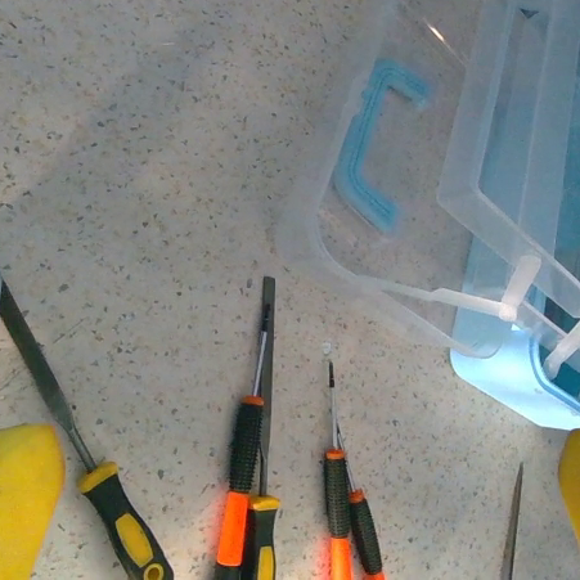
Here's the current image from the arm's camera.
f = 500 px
Q1. need to line the fingers up with the yellow-black handle near (135, 544), which way, left or right?
Options: left | right
A1. left

Q2. Left or right of the gripper: the thin dark blade near (269, 284)?
Options: left | right
A2. left

Q3. How far ahead, along the approach direction, is the yellow-black handle near (135, 544) from the gripper fingers?
Options: 13 centimeters | 6 centimeters | 25 centimeters
A3. 6 centimeters

Q4. How far in front of the end effector tip, along its axis, is the thin dark blade near (269, 284)?
Options: 38 centimeters | 18 centimeters
A4. 18 centimeters

Q5. For the tool to point directly at the yellow-black handle near (135, 544), does it move up or down in the camera picture?
Options: down | up
A5. down

